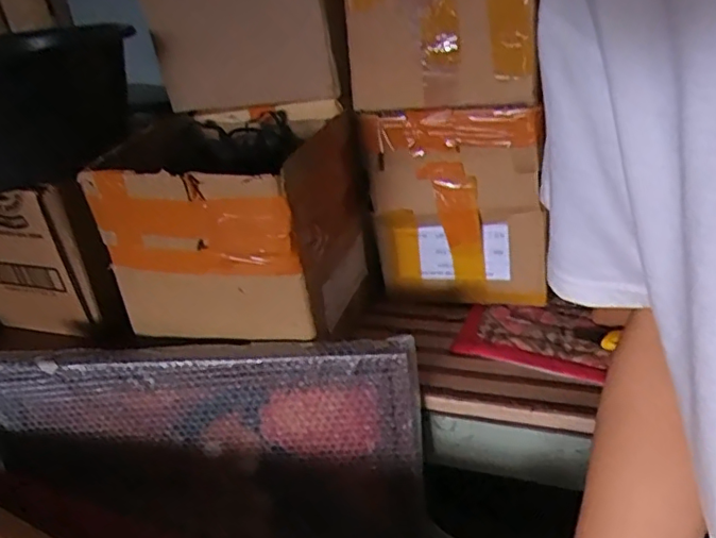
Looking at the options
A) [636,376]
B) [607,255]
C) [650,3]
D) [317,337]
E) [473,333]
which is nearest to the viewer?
[650,3]

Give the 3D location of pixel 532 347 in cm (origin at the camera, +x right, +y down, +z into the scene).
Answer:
(23.8, 10.6, 83.2)

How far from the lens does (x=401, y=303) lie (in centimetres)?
99.2

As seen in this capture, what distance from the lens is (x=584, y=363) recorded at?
0.786m

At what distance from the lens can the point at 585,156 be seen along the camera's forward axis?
311 mm

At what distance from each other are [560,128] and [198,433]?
648 millimetres

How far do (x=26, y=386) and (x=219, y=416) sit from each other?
267 millimetres

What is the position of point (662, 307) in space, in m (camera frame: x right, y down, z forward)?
(0.155, 0.020, 0.310)

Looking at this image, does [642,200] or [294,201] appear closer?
[642,200]

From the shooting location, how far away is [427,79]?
0.810 meters

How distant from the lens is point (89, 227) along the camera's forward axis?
0.853 meters

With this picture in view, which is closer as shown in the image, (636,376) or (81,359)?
(636,376)

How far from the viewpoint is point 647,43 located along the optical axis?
0.806 feet

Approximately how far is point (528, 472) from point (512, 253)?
29.9cm

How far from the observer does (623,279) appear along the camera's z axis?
34.1cm

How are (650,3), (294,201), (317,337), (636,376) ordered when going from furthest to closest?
(317,337) → (294,201) → (636,376) → (650,3)

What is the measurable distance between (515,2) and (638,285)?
1.734 feet

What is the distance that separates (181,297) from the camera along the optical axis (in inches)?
31.65

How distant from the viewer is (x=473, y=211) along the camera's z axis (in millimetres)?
874

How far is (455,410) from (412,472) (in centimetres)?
9.8

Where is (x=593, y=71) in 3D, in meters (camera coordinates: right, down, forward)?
(0.112, -0.094, 0.292)

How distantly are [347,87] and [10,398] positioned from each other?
63.1cm

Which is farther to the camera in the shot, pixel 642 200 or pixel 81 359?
pixel 81 359
